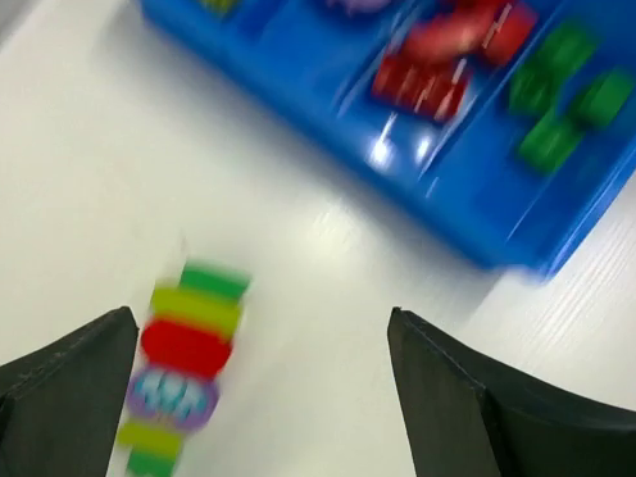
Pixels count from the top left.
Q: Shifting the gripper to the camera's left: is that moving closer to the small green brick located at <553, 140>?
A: No
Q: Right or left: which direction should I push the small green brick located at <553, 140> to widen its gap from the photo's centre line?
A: Right
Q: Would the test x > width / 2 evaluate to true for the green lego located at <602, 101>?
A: Yes
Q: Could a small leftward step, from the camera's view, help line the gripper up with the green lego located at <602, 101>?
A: No
